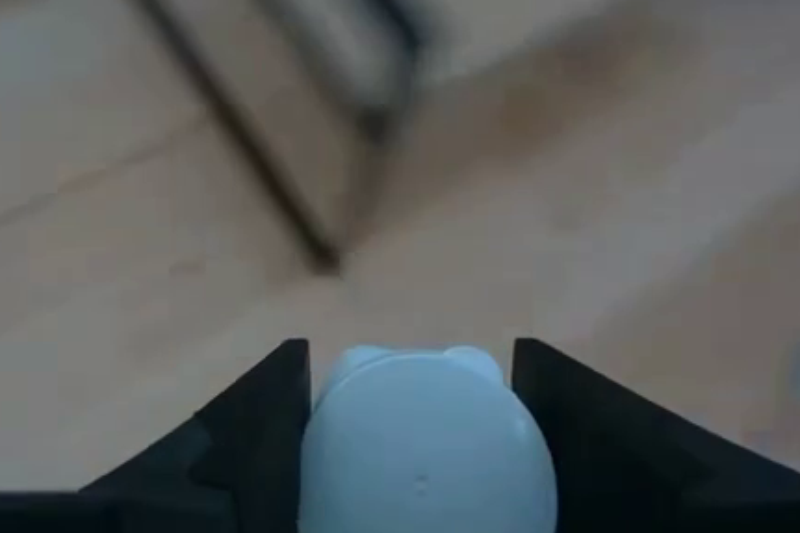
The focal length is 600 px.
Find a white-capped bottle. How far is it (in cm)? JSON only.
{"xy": [427, 470], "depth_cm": 8.1}
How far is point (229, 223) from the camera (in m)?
0.278
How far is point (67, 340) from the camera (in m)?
0.253
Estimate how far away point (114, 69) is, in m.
0.289
